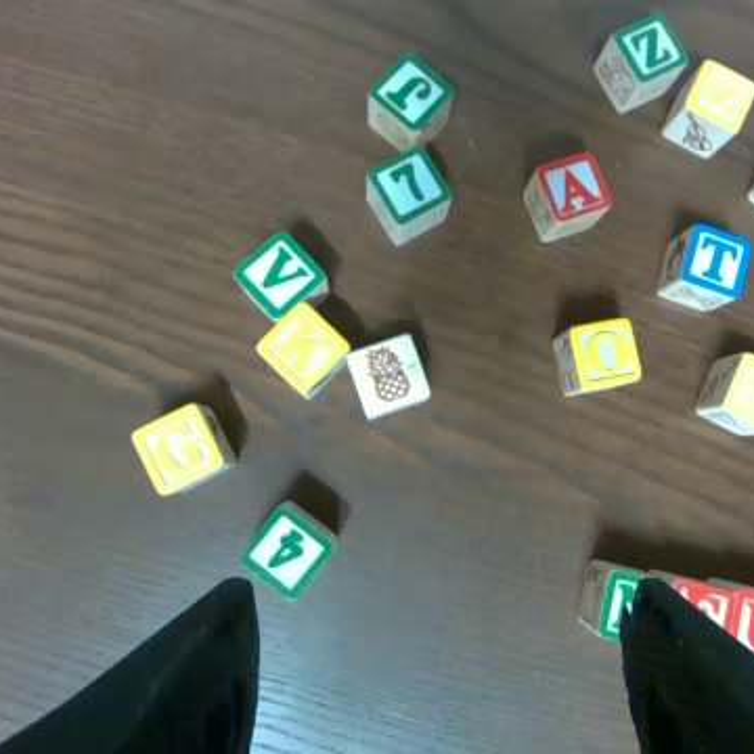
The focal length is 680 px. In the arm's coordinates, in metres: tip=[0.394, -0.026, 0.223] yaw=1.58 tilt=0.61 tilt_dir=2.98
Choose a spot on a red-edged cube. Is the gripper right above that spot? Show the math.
Red-edged cube: pixel (568, 200)
Going straight down, the gripper lands at: (374, 520)
Error right in the picture: about 0.085 m
Error up in the picture: about 0.148 m
Picture right, in the arm's axes = (cos(yaw), sin(yaw)) = (cos(1.58), sin(1.58)) = (-0.009, 1.000)
Picture up, in the arm's axes = (-sin(yaw), cos(yaw)) = (-1.000, -0.009)
Move = error right * picture right + error up * picture up = 0.085 * (-0.009, 1.000) + 0.148 * (-1.000, -0.009) = (-0.149, 0.084) m
New position = tip + move = (0.394, -0.026) + (-0.149, 0.084) = (0.245, 0.058) m
Length of the move = sqrt((-0.149)^2 + 0.084^2) = 0.171 m
Lined up (within 0.02 m)? 0.171 >= 0.02, so no
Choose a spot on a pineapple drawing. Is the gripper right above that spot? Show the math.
Pineapple drawing: pixel (382, 363)
Going straight down, the gripper lands at: (374, 520)
Error right in the picture: about 0.001 m
Error up in the picture: about 0.069 m
Picture right, in the arm's axes = (cos(yaw), sin(yaw)) = (cos(1.58), sin(1.58)) = (-0.009, 1.000)
Picture up, in the arm's axes = (-sin(yaw), cos(yaw)) = (-1.000, -0.009)
Move = error right * picture right + error up * picture up = 0.001 * (-0.009, 1.000) + 0.069 * (-1.000, -0.009) = (-0.069, 0.000) m
New position = tip + move = (0.394, -0.026) + (-0.069, 0.000) = (0.325, -0.026) m
Length of the move = sqrt((-0.069)^2 + 0.000^2) = 0.069 m
Lined up (within 0.02 m)? 0.069 >= 0.02, so no
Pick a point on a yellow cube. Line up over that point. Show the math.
Yellow cube: pixel (302, 348)
Going straight down, the gripper lands at: (374, 520)
Error right in the picture: about -0.034 m
Error up in the picture: about 0.074 m
Picture right, in the arm's axes = (cos(yaw), sin(yaw)) = (cos(1.58), sin(1.58)) = (-0.009, 1.000)
Picture up, in the arm's axes = (-sin(yaw), cos(yaw)) = (-1.000, -0.009)
Move = error right * picture right + error up * picture up = -0.034 * (-0.009, 1.000) + 0.074 * (-1.000, -0.009) = (-0.074, -0.035) m
New position = tip + move = (0.394, -0.026) + (-0.074, -0.035) = (0.320, -0.061) m
Length of the move = sqrt((-0.074)^2 + (-0.035)^2) = 0.082 m
Lined up already (within 0.02 m)? 0.082 >= 0.02, so no
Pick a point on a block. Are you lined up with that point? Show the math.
Block: pixel (183, 442)
Going straight down, the gripper lands at: (374, 520)
Error right in the picture: about -0.083 m
Error up in the picture: about 0.033 m
Picture right, in the arm's axes = (cos(yaw), sin(yaw)) = (cos(1.58), sin(1.58)) = (-0.009, 1.000)
Picture up, in the arm's axes = (-sin(yaw), cos(yaw)) = (-1.000, -0.009)
Move = error right * picture right + error up * picture up = -0.083 * (-0.009, 1.000) + 0.033 * (-1.000, -0.009) = (-0.032, -0.083) m
New position = tip + move = (0.394, -0.026) + (-0.032, -0.083) = (0.362, -0.109) m
Length of the move = sqrt((-0.032)^2 + (-0.083)^2) = 0.089 m
Lined up (within 0.02 m)? 0.089 >= 0.02, so no
